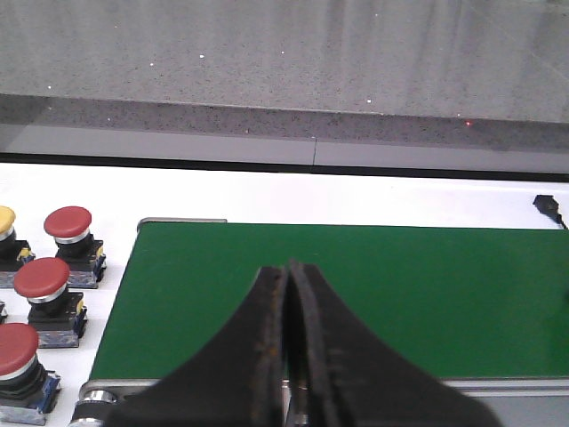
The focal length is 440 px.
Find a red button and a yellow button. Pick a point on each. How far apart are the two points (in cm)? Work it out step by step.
Red button: at (19, 337), depth ≈ 29.1 cm
Yellow button: at (6, 213), depth ≈ 38.5 cm
Difference across the image ≈ 10.2 cm
Depth difference = 38.5 − 29.1 = 9.4 cm
Total distance = √(difference across the image² + depth difference²) = √(10.2² + 9.4²) = 13.9 cm
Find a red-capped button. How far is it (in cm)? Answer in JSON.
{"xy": [66, 222], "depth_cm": 38.0}
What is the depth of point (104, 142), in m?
0.565
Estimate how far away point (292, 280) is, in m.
0.100
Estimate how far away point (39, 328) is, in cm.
34.9
